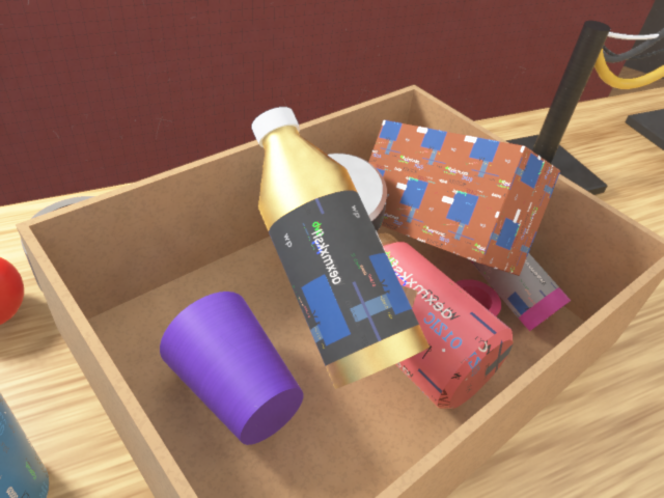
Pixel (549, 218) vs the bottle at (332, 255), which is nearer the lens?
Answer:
The bottle at (332, 255)
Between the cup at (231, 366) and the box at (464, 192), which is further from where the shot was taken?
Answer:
The box
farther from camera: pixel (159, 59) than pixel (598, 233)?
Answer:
Yes
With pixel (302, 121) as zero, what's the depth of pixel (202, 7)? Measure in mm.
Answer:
-223 mm
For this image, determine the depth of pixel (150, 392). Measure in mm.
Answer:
439 mm
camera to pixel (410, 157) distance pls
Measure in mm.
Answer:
497 mm
